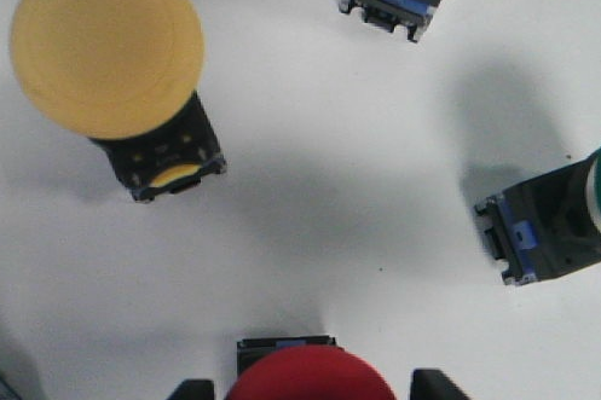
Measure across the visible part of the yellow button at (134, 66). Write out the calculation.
Actual size ≈ 3.8 cm
Endpoints: (13, 66), (201, 66)
Apparent size = 201 - 13 = 188 px
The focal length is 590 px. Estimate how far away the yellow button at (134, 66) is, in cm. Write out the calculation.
Depth = focal length * actual size / apparent size = 590 * 3.8 / 188 = 11.9 cm
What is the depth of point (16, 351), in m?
0.193
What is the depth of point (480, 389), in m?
0.203
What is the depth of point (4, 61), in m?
0.201
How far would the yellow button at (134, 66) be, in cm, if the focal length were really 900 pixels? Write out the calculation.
Depth = focal length * actual size / apparent size = 900 * 3.8 / 188 = 18.2 cm
